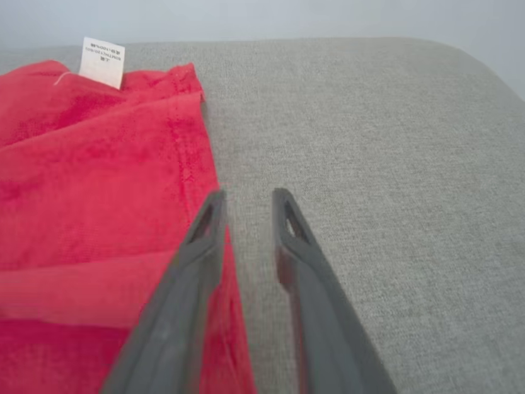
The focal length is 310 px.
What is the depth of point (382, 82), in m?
0.240
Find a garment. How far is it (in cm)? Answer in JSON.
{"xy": [36, 180], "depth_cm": 15.1}
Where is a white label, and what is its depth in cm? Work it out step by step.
Location: (101, 58)
Edges: (81, 57), (122, 68)
Apparent span = sqrt((122 - 81)^2 + (68 - 57)^2) = 42 px
Physical span: about 2.9 cm
Distance from the camera = focal length * physical span / apparent span = 310 * 2.9 / 42 = 21.4 cm
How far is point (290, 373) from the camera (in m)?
0.115
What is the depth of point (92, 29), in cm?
40.1
